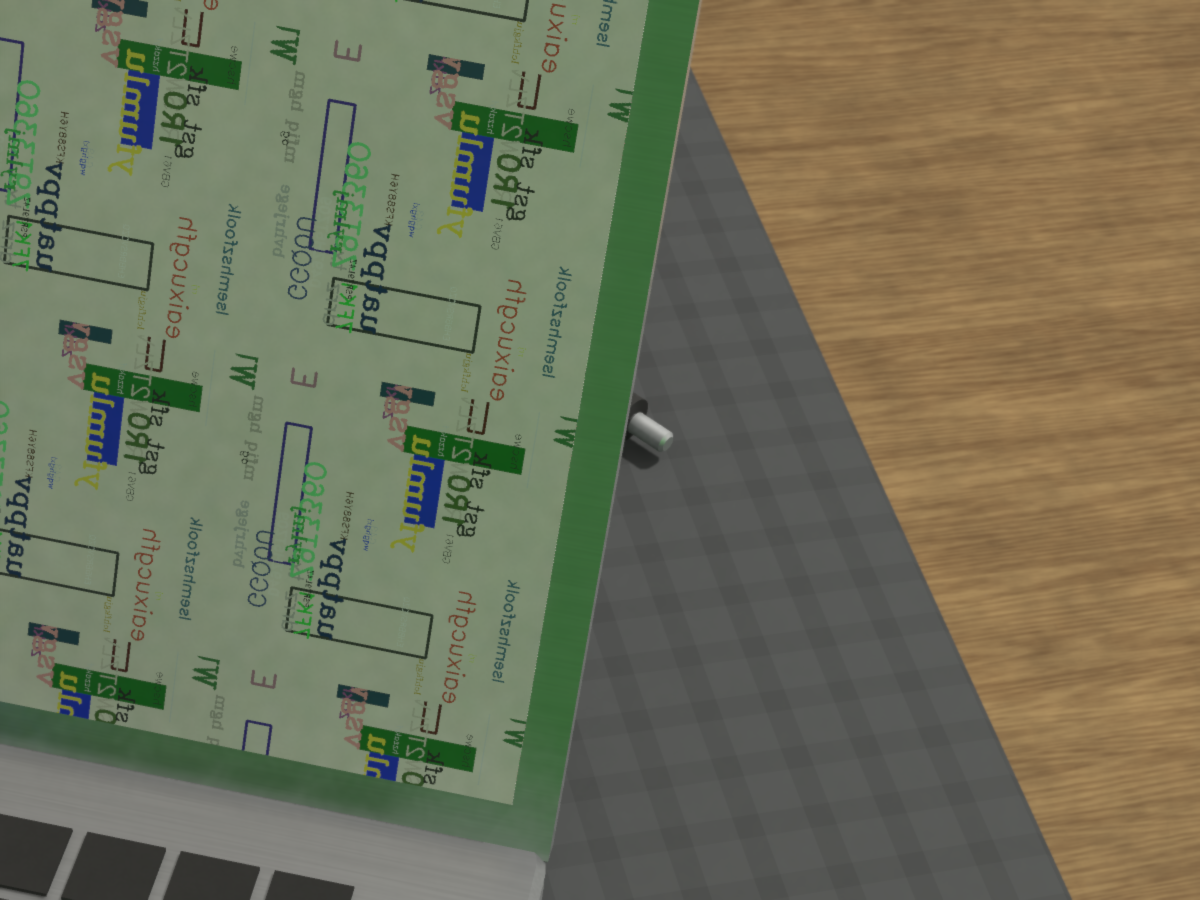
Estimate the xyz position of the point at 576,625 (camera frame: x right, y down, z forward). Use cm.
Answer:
(-0.5, 3.4, 50.1)

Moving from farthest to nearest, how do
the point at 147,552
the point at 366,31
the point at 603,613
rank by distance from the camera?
the point at 603,613 > the point at 147,552 > the point at 366,31

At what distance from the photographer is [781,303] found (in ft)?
2.17

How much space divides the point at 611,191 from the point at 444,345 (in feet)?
0.14

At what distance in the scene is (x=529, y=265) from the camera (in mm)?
480

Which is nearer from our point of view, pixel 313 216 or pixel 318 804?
pixel 313 216

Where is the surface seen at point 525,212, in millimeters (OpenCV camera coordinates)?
(-14, -44, 478)

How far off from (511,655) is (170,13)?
0.454 feet

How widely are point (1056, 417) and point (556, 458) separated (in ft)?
5.02

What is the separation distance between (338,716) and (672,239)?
0.21m

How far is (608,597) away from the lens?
58.3 cm

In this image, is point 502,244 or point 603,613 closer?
point 502,244

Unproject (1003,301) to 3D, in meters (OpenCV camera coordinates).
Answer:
(0.323, -0.119, 2.069)

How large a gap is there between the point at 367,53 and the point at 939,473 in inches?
58.38

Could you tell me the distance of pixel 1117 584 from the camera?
1859 mm

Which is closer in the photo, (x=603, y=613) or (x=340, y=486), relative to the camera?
(x=340, y=486)

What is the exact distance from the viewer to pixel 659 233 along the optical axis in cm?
48.0

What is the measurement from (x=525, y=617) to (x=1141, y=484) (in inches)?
58.79

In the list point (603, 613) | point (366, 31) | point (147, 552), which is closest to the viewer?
point (366, 31)

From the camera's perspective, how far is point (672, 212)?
68.2cm

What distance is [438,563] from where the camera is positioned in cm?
50.0

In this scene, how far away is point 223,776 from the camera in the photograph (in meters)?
0.52

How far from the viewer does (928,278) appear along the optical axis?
2080mm
